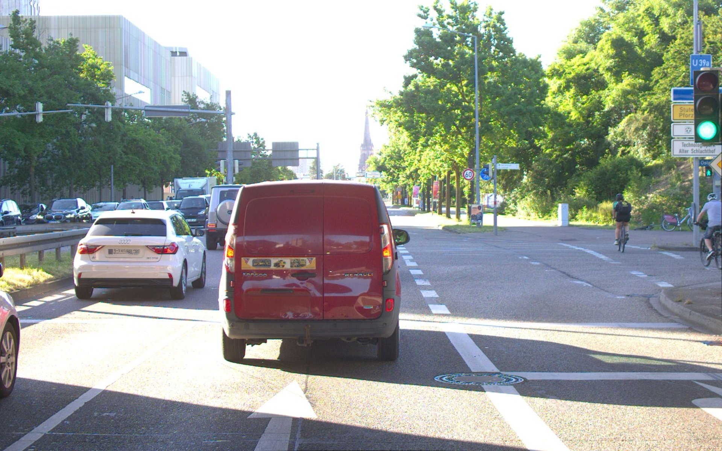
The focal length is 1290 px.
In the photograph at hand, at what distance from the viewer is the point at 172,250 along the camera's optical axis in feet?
64.9

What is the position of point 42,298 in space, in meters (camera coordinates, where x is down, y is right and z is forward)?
(1.20, -4.93, 20.09)

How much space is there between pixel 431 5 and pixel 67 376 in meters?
59.9

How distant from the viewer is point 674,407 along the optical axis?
32.6 feet

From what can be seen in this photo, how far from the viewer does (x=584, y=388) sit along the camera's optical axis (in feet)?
35.7

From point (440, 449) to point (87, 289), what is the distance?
12.5 metres

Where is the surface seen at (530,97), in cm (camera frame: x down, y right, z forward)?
(-625, 872, 6545)

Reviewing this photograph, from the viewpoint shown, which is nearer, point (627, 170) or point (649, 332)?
point (649, 332)

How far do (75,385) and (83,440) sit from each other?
2600 mm

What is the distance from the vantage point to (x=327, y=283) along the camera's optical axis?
38.8 feet

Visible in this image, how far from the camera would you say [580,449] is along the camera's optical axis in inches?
326

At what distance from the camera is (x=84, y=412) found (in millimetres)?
9552

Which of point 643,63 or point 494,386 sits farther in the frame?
point 643,63

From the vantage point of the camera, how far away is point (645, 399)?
10270mm

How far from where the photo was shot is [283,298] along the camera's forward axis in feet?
39.0

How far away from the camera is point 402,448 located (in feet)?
26.9

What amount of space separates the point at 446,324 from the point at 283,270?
202 inches

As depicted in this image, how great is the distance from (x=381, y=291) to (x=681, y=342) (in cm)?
448

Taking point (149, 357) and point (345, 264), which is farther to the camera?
point (149, 357)

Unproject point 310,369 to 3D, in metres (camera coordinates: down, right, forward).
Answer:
(1.38, -0.45, 12.07)

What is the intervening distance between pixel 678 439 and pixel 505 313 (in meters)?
9.67

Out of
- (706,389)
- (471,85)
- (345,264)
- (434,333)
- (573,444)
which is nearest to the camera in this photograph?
(573,444)

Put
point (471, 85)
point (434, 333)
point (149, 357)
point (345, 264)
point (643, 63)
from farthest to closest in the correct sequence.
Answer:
1. point (643, 63)
2. point (471, 85)
3. point (434, 333)
4. point (149, 357)
5. point (345, 264)
